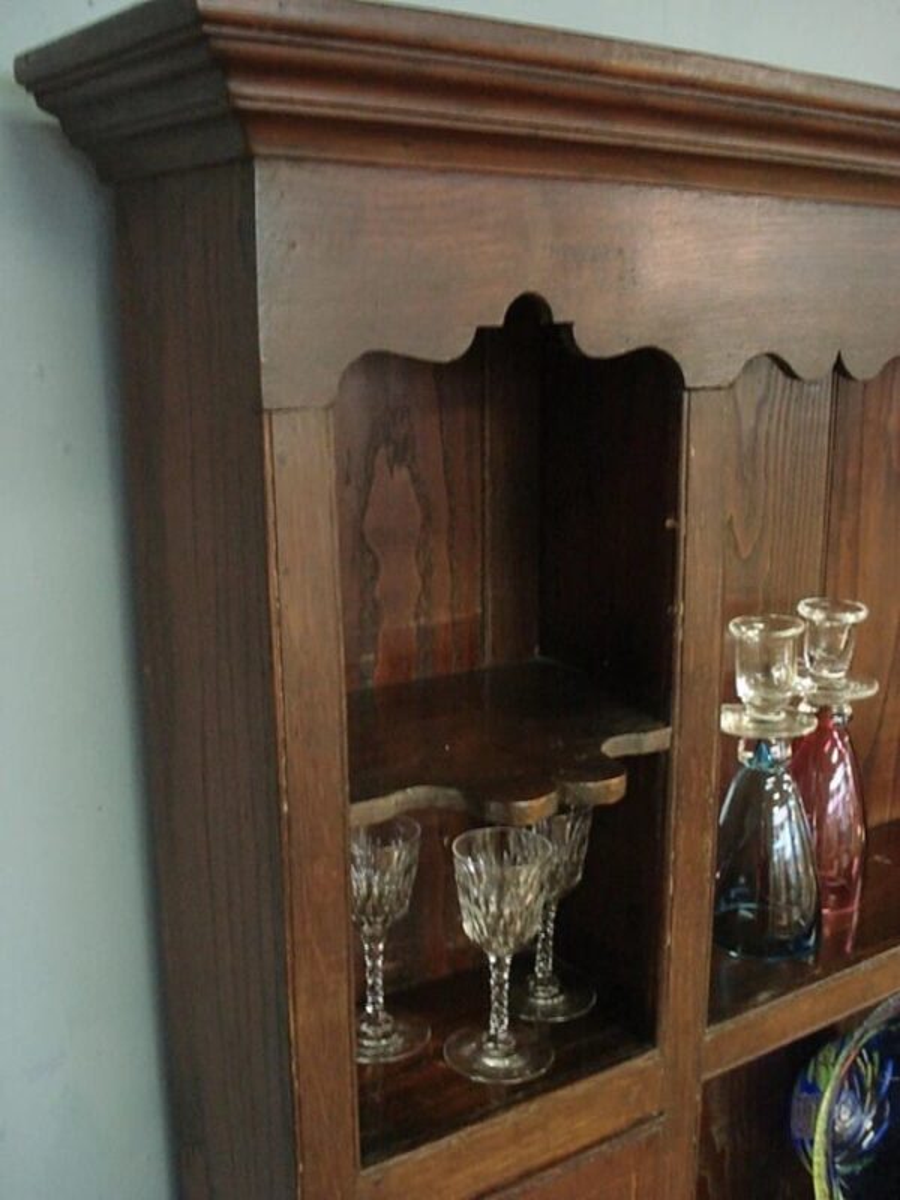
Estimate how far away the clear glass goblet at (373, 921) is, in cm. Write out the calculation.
Endpoints: (384, 823), (393, 1063)
True span ≈ 17.1 cm
Span in the image = √((393 - 384)² + (1063 - 823)²) = 240 px
Focal length ≈ 1250 px
Depth = focal length · true span / span in the image = 1250 · 17.1 / 240 = 89.1 cm
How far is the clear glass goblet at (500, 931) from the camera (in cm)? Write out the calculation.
Endpoints: (499, 826), (497, 1085)
True span ≈ 18.3 cm
Span in the image = √((499 - 497)² + (1085 - 826)²) = 259 px
Depth = focal length · true span / span in the image = 1250 · 18.3 / 259 = 88.3 cm
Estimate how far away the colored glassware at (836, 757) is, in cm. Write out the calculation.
Endpoints: (840, 599), (836, 917)
True span ≈ 28.0 cm
Span in the image = √((840 - 836)² + (917 - 599)²) = 318 px
Depth = focal length · true span / span in the image = 1250 · 28.0 / 318 = 110.1 cm
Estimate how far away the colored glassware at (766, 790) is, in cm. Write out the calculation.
Endpoints: (768, 615), (768, 960)
True span ≈ 28.5 cm
Span in the image = 960 - 615 = 345 px
Depth = focal length · true span / span in the image = 1250 · 28.5 / 345 = 103.3 cm
